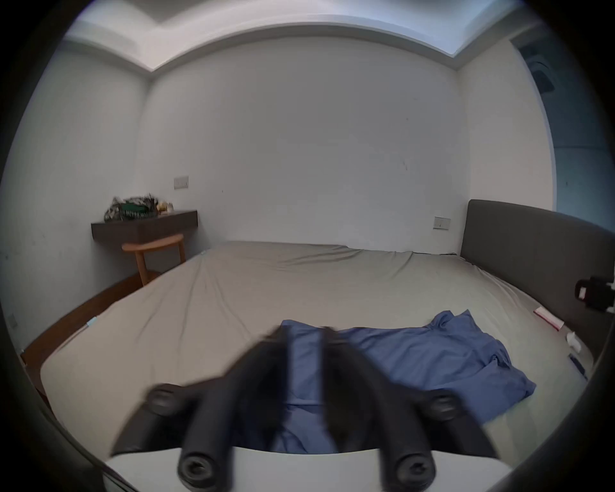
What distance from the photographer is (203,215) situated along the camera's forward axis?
1320mm

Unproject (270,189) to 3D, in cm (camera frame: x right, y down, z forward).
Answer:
(-26.7, -41.0, 124.0)

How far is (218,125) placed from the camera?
1112mm

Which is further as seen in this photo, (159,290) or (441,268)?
(441,268)

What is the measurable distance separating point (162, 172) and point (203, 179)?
1.693ft

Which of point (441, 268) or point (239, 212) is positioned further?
point (239, 212)

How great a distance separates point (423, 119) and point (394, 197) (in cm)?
72.6

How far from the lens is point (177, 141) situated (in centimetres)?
115.0

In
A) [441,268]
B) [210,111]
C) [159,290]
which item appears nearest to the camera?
[159,290]

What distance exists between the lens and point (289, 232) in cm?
131.6

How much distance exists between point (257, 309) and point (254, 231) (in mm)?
871

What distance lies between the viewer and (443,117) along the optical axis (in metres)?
0.966

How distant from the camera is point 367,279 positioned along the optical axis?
80.5 cm

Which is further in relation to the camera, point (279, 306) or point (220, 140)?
point (220, 140)

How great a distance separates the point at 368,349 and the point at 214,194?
55.38 inches

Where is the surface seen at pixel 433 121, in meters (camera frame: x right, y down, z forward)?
(1.001, -0.998, 0.995)

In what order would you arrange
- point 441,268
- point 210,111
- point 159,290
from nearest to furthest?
point 159,290, point 441,268, point 210,111

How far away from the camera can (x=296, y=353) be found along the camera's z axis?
387 millimetres

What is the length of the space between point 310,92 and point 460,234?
5.466 feet

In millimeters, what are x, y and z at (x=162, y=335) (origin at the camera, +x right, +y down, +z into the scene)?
(-403, 246, 362)

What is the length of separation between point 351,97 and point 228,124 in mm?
942

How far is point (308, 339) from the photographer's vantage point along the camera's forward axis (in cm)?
43.2

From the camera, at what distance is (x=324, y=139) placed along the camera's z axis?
1.122 meters
